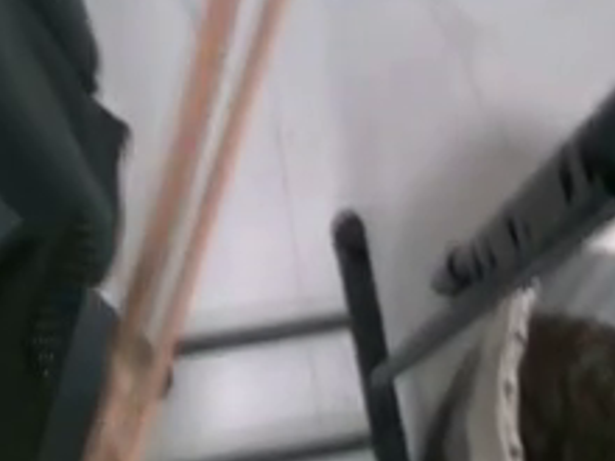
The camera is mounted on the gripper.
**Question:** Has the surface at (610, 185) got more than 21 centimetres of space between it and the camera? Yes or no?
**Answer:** yes

